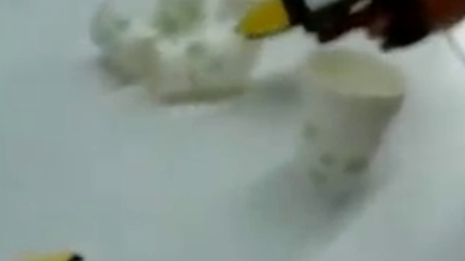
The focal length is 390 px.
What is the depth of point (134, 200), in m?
0.246
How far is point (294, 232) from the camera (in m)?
0.244
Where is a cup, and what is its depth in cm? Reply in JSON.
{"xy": [351, 91], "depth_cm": 22.6}
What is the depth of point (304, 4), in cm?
33.7
